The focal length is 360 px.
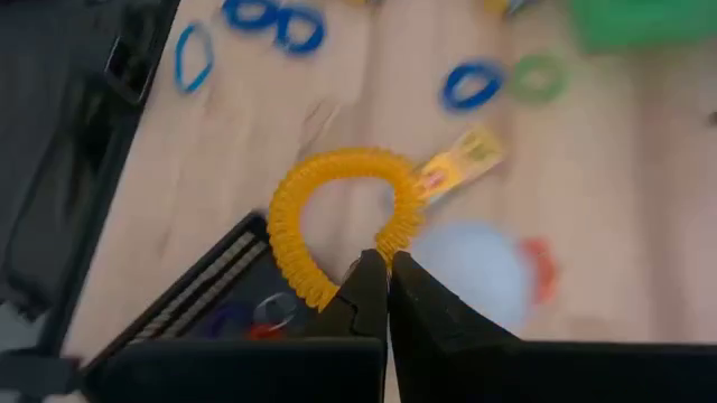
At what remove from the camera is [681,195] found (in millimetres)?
308

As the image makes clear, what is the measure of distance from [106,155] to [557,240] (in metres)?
0.393

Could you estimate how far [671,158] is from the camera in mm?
317

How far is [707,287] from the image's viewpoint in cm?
28.6

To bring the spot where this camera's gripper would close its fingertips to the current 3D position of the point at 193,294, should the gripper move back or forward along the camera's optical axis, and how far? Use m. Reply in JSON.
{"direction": "forward", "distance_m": 0.142}

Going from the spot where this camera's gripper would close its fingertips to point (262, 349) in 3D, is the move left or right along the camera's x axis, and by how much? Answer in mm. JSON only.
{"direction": "left", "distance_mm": 19}

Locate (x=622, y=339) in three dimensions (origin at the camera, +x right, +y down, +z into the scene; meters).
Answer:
(0.203, 0.105, 0.275)

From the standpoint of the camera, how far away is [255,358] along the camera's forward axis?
34 millimetres

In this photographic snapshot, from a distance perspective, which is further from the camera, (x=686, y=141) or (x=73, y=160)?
(x=73, y=160)

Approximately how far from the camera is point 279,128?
12.87 inches

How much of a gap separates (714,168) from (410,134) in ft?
0.871

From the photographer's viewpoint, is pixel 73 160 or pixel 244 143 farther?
pixel 73 160

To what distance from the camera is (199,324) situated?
0.903 ft

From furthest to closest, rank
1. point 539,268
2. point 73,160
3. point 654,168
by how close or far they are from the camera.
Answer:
point 73,160
point 654,168
point 539,268

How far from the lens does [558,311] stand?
281 mm

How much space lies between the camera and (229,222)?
0.996ft

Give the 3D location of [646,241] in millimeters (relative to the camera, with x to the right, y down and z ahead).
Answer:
(239, 32, 297)

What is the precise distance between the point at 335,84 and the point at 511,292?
247mm

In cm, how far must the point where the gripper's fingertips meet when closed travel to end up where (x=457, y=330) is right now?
4.8

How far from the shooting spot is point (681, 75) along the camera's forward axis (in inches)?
13.45

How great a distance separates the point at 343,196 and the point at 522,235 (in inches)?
5.97

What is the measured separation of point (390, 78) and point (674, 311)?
30.1cm

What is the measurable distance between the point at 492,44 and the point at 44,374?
464 mm

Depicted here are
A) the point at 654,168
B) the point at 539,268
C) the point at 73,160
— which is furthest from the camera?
the point at 73,160

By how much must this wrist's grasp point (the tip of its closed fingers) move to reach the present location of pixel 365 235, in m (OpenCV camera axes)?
(-0.003, 0.008, 0.190)

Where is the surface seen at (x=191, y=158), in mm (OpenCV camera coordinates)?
(-145, -39, 319)

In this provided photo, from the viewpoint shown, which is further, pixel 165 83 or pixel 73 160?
pixel 73 160
